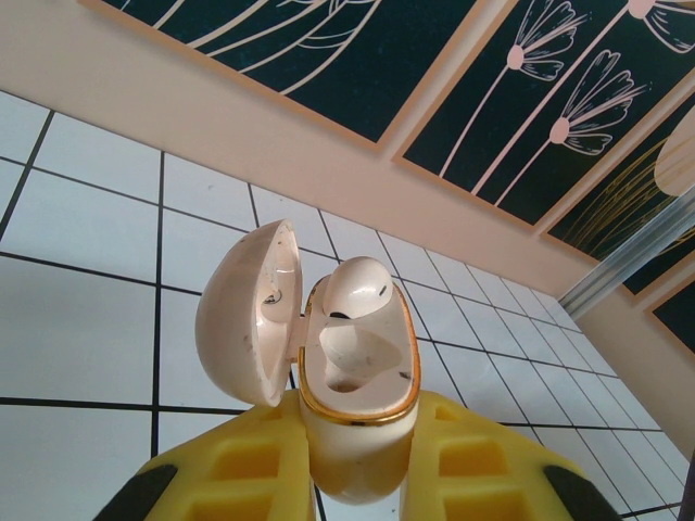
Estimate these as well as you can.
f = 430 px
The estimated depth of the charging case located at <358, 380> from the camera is 80 mm.
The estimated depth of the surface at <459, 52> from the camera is 473 mm.
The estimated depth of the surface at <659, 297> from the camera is 799 mm.
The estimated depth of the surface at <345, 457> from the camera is 71 mm.
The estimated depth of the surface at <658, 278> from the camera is 809 mm.
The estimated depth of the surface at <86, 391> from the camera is 236 mm.
